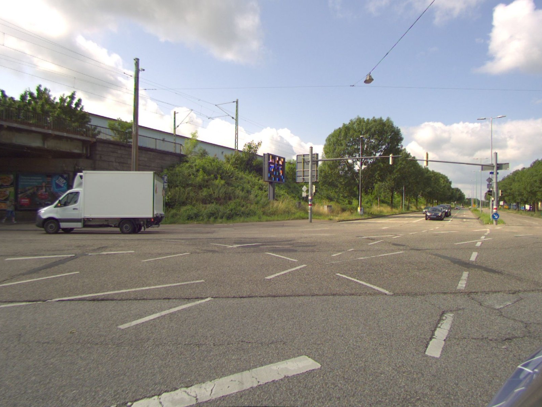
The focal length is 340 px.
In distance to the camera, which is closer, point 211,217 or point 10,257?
point 10,257

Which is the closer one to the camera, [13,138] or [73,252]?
[73,252]

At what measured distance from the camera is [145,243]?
11376 mm

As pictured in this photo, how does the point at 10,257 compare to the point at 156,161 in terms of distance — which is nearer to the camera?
the point at 10,257

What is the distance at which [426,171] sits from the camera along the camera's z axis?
7585 centimetres

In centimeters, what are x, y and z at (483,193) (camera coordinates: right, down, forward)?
(3948, -180, 6405)

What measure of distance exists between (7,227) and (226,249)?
56.4 feet

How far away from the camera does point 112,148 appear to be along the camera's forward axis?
2736 cm

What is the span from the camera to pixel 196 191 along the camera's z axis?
28979mm

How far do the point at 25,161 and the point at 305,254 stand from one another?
2523 cm

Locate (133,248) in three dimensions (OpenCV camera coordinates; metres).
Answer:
(-4.12, 1.31, 9.99)

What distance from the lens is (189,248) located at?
9.99 metres

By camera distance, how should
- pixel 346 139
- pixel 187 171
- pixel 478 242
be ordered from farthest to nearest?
1. pixel 346 139
2. pixel 187 171
3. pixel 478 242

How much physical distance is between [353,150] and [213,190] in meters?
21.9

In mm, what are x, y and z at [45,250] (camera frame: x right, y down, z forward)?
(-6577, 1325, 9579)

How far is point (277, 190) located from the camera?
39659mm

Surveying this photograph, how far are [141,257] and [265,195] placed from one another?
27407 millimetres

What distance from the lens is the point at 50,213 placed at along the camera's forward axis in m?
16.3

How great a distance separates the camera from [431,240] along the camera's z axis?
11.8 metres

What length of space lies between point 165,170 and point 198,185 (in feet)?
11.9

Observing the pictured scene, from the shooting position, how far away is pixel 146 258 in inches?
321

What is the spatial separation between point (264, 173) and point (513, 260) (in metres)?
27.4

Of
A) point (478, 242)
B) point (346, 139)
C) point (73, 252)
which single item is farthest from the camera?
point (346, 139)
